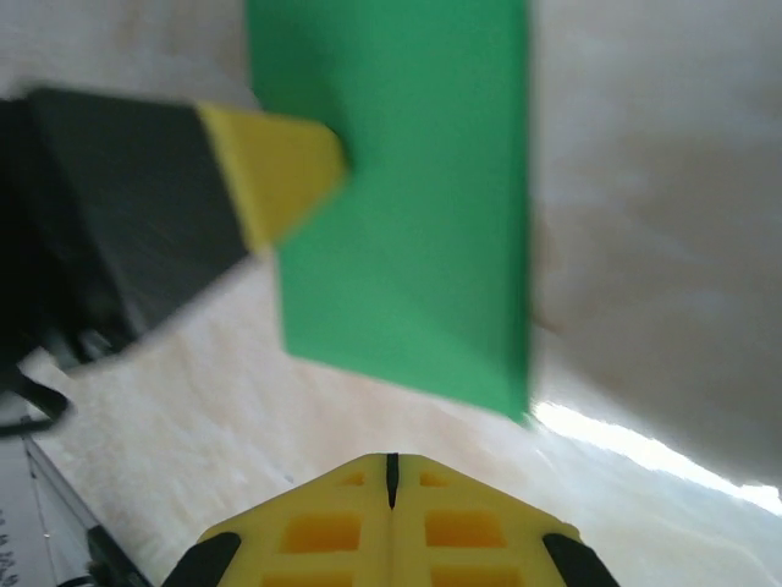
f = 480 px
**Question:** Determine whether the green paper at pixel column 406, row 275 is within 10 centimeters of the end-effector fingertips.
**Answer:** yep

